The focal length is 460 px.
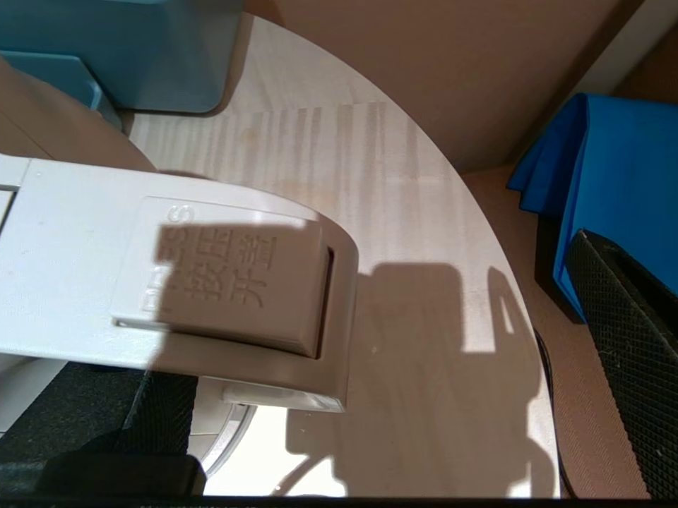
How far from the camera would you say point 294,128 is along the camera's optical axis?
0.923 ft

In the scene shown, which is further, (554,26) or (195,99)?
(554,26)

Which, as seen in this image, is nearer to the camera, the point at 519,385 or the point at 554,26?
the point at 519,385

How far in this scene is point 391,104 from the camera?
0.938 ft

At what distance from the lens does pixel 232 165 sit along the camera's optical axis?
273 mm

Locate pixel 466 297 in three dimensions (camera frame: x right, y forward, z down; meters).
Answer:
(0.068, 0.238, 0.023)

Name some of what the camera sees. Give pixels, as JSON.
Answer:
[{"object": "lid button", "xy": [224, 275]}]

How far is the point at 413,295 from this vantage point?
0.240 meters

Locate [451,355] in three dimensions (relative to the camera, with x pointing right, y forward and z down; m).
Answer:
(0.057, 0.228, 0.051)

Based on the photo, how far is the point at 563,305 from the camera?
0.542 metres

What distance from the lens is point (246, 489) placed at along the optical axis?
20.8 centimetres

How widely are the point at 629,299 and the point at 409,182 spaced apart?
0.625ft

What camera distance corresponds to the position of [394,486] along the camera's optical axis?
206 mm

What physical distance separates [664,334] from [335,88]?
0.255m

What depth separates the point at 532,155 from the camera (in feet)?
1.769

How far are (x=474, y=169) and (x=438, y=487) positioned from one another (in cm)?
55.7

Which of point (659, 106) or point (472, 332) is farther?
point (659, 106)

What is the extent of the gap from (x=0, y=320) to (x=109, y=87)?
0.776ft
